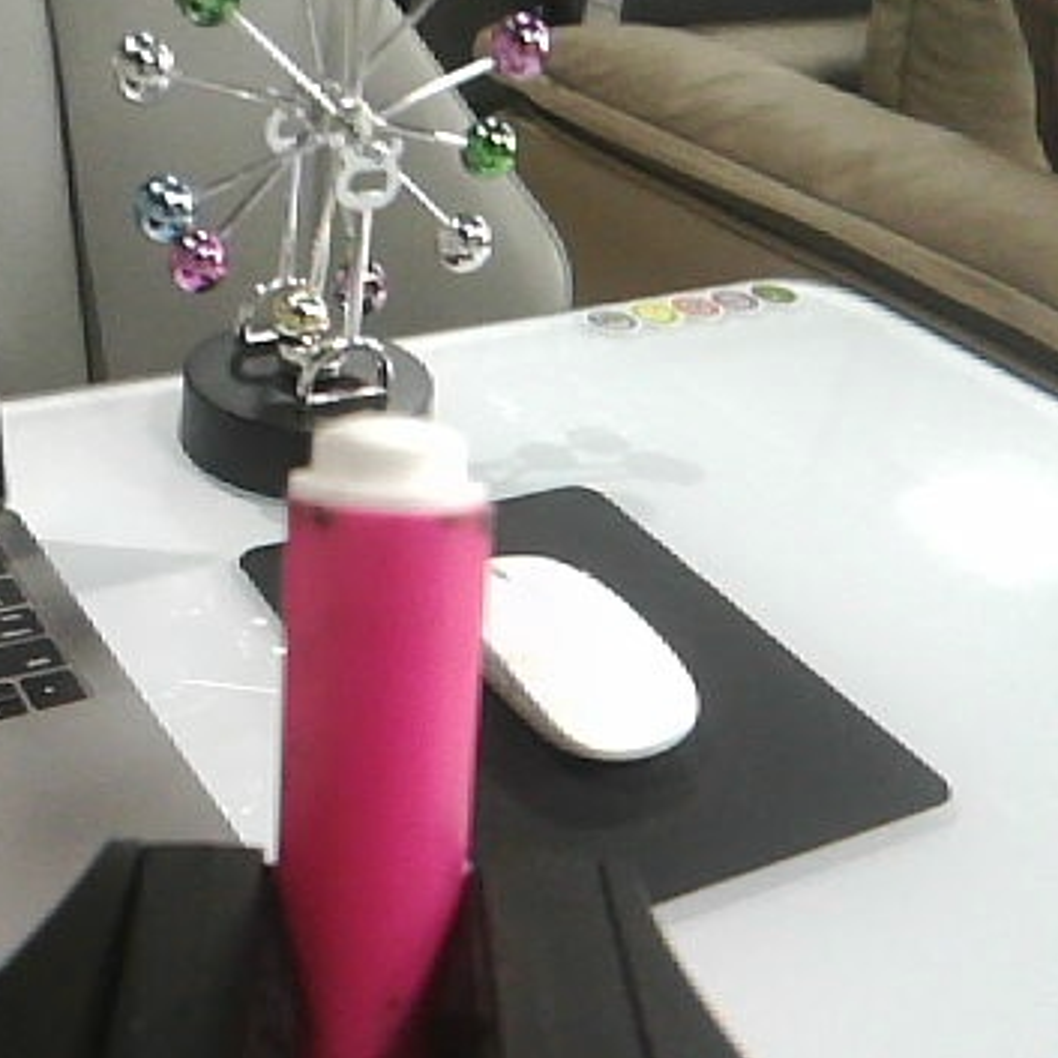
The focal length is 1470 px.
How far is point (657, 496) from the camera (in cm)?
61.9
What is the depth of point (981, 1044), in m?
0.393
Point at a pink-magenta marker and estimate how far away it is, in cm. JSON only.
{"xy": [385, 555], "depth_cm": 9.7}
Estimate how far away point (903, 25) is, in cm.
148.8
